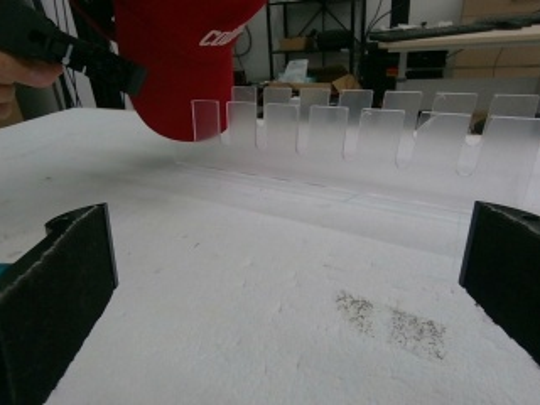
sensor-to-rack at pixel 361,127 distance (mm) = 261
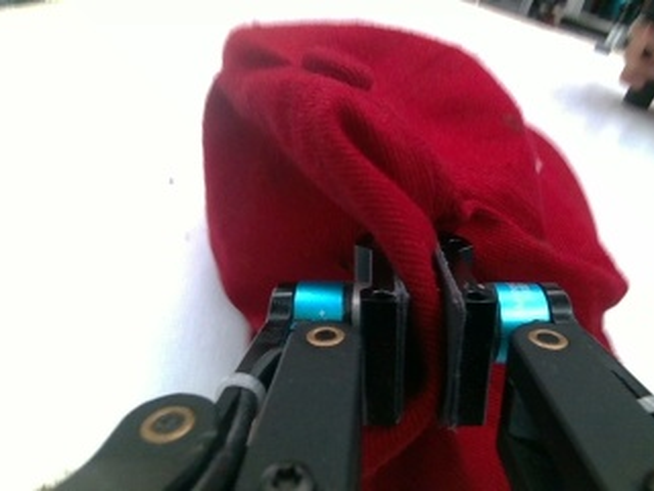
sensor-to-pixel 199,266 distance (mm) = 199
